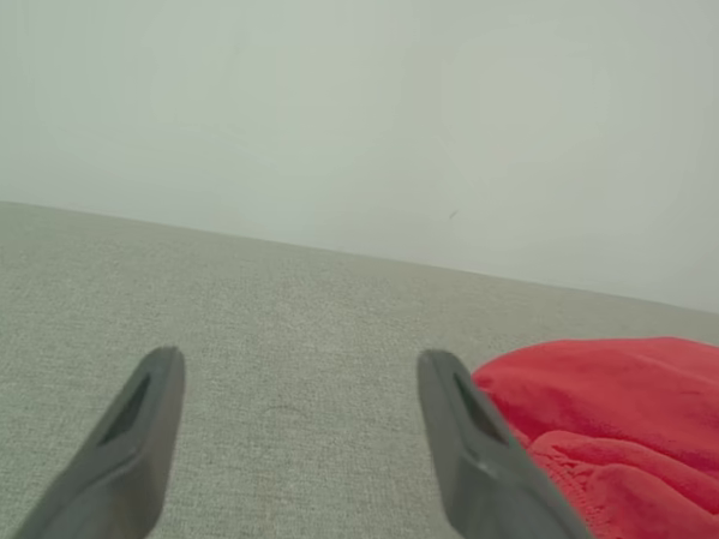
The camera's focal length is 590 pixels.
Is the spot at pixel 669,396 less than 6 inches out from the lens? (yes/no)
No
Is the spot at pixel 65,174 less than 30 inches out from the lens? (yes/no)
Yes
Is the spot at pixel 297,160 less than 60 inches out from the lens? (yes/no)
Yes
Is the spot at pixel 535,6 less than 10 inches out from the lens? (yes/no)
No
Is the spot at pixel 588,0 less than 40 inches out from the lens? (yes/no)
Yes
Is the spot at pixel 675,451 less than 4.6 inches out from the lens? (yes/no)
No
